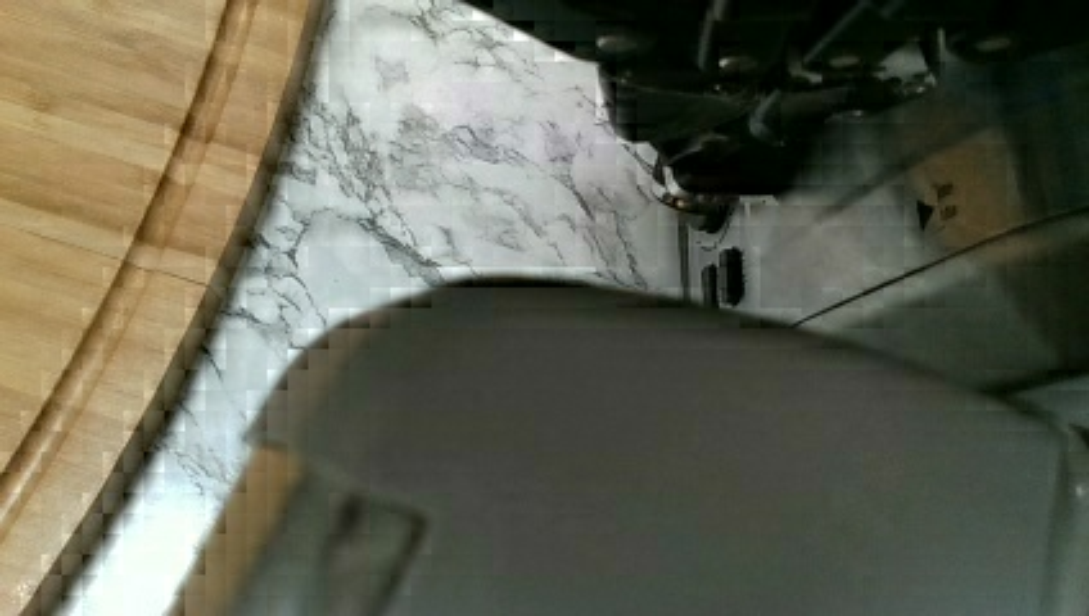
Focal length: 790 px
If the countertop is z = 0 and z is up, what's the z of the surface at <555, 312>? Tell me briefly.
Its height is 0.218 m.
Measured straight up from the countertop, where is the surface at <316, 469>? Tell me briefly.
Its height is 0.221 m.
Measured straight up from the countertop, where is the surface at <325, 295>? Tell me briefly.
Its height is 0.000 m.
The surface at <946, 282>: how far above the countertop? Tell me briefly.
It's 0.142 m up.
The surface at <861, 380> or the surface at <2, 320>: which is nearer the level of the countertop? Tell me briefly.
The surface at <2, 320> is lower.
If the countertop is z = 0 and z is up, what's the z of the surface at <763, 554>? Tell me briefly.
It's 0.216 m up.
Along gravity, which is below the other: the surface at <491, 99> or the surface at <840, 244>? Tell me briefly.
It's the surface at <491, 99>.
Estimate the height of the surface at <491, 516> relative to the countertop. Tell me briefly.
It's 0.221 m up.
